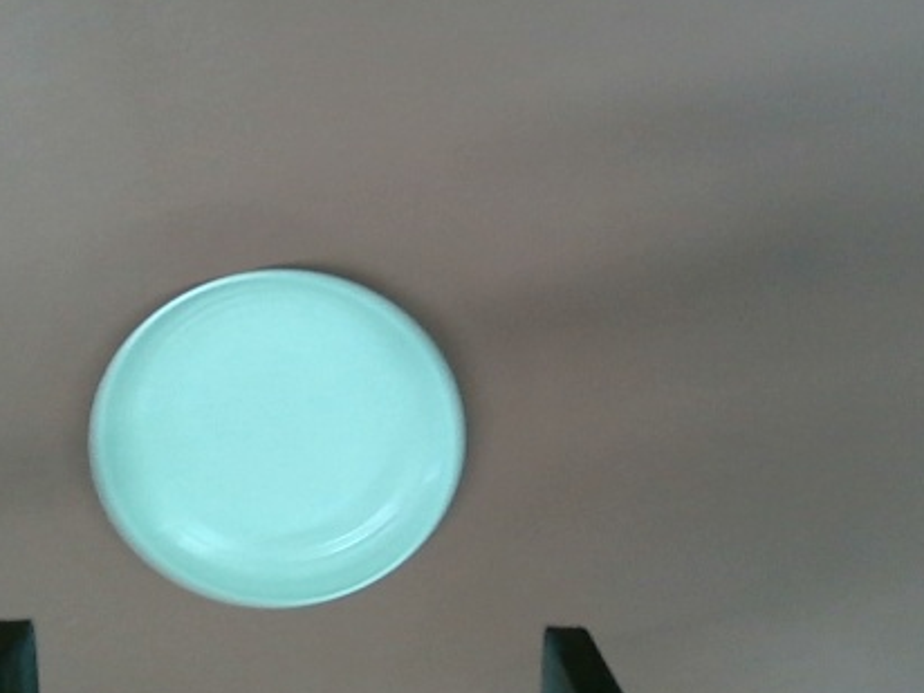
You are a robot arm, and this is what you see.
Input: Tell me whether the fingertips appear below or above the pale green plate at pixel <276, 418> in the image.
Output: below
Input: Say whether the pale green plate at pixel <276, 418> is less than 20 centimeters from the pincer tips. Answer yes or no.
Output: no
